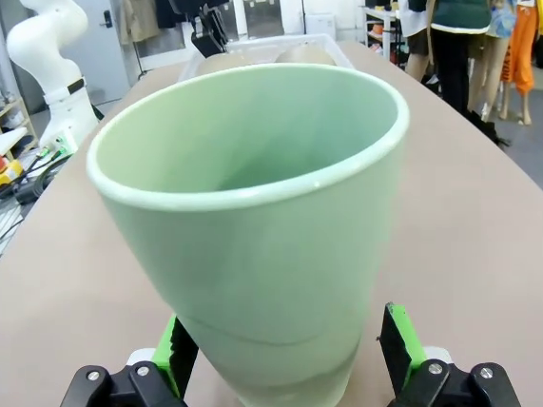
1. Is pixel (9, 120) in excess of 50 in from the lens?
Yes.
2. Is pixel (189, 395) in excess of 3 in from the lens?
Yes.
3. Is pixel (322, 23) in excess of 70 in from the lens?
Yes.
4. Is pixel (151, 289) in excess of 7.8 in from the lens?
Yes.
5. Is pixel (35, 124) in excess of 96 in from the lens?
Yes.
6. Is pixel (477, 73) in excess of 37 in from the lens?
Yes.
